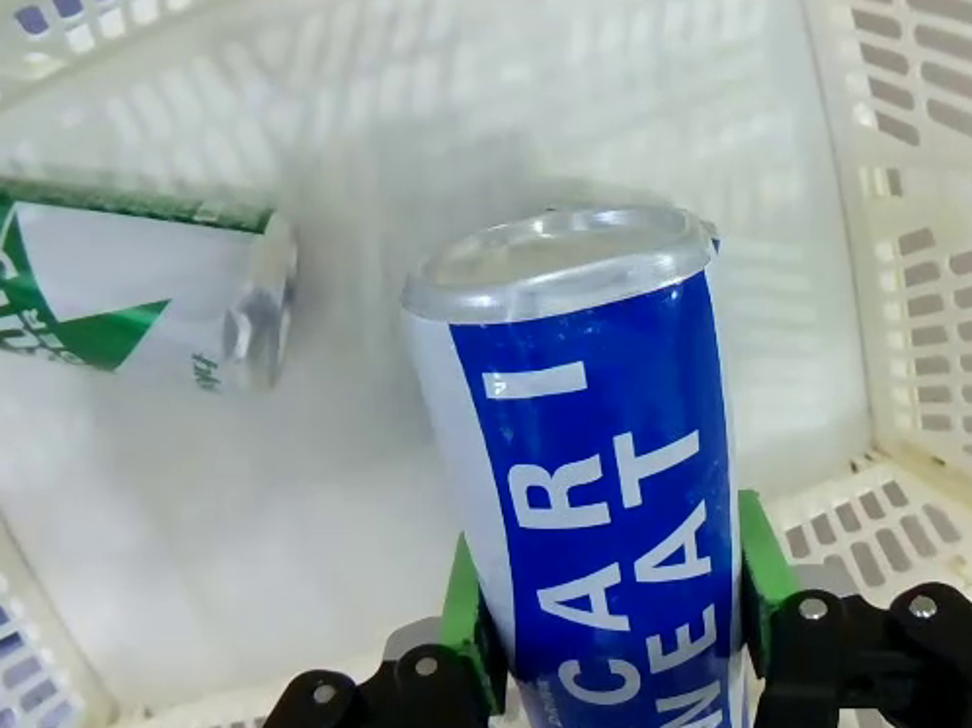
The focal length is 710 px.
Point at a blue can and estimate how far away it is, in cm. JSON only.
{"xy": [590, 457], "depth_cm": 10.0}
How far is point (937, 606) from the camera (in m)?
0.10
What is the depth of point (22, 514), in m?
0.19
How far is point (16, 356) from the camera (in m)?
0.18
